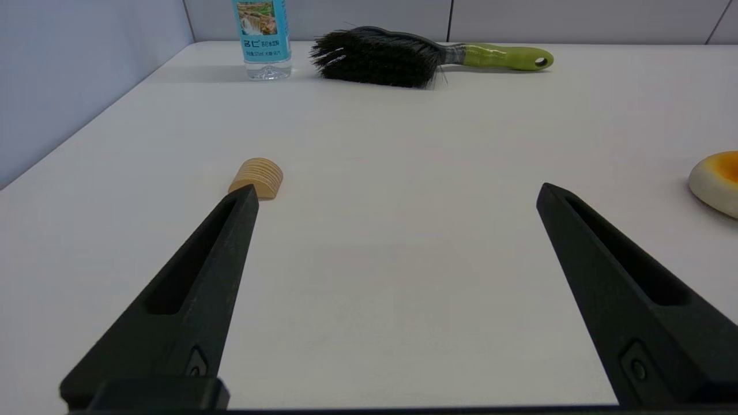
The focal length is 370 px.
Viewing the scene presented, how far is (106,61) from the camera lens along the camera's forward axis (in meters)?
0.413

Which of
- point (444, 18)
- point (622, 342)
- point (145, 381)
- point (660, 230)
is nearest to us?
point (145, 381)

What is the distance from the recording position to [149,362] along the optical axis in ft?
0.203

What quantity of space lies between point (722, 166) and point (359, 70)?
13.96 inches

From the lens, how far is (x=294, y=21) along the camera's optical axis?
57.5cm

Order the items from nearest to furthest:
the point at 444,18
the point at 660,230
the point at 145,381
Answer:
1. the point at 145,381
2. the point at 660,230
3. the point at 444,18

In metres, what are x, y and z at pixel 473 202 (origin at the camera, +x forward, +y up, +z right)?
(0.281, 0.008, 0.074)

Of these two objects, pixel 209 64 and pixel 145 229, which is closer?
pixel 145 229

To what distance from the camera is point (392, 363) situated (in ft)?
0.606

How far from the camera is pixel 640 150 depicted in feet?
1.107

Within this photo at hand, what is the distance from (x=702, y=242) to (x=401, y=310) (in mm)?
212

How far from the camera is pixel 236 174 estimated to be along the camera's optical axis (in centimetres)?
28.5

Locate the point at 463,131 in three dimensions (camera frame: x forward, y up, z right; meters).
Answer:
(0.364, 0.079, 0.087)

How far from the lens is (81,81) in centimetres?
37.9

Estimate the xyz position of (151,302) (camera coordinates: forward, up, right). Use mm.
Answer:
(75, -18, -45)

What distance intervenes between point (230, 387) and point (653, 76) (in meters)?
0.587

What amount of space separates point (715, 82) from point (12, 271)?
720mm

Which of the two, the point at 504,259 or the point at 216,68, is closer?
the point at 504,259

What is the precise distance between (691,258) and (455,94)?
277 millimetres

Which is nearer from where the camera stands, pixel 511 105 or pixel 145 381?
pixel 145 381

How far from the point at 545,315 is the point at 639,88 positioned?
39.2cm

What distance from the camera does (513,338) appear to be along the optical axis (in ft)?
0.640

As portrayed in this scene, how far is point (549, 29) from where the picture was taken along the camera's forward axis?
1.888 ft
